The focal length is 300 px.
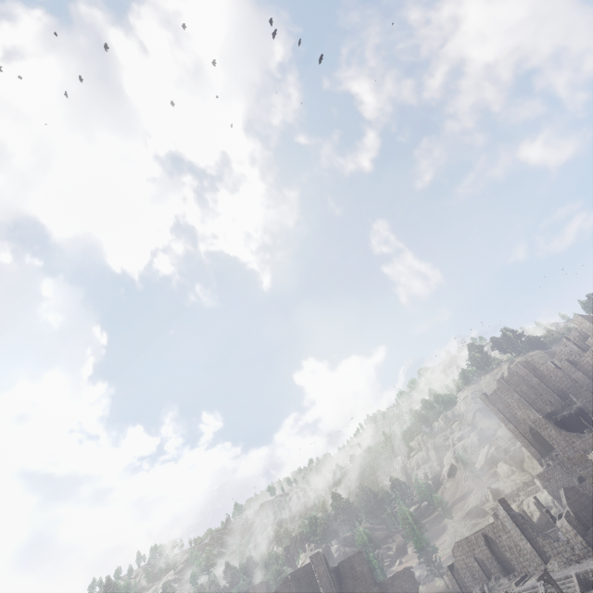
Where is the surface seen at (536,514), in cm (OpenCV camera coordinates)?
(4279, 3898, 5297)

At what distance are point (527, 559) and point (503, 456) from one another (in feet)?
190

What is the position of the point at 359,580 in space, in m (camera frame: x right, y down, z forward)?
(9.65, 43.19, 45.09)

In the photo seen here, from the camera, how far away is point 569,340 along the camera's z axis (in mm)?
50625

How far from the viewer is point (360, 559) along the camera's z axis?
1836 inches

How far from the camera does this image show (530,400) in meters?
48.4

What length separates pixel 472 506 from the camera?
72938mm

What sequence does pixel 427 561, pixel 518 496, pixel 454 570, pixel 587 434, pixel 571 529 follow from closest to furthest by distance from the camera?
pixel 571 529
pixel 587 434
pixel 454 570
pixel 427 561
pixel 518 496

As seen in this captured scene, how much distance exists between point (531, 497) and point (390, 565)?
144 feet

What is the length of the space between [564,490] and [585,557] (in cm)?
575

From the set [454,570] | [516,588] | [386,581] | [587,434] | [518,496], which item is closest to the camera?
[516,588]

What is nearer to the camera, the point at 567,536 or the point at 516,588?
the point at 567,536

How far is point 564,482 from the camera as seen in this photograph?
4169 cm

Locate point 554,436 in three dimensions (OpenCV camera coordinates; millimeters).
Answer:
(32881, 17887, 37781)

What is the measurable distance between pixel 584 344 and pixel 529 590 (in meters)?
38.8

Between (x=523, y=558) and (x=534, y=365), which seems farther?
(x=534, y=365)

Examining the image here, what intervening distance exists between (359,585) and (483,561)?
1936cm

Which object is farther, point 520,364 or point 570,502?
point 520,364

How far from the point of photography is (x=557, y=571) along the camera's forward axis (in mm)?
28469

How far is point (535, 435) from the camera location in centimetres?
4831

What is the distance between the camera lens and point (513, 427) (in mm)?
50375

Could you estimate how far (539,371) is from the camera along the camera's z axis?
47.1m

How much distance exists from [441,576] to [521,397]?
32980mm
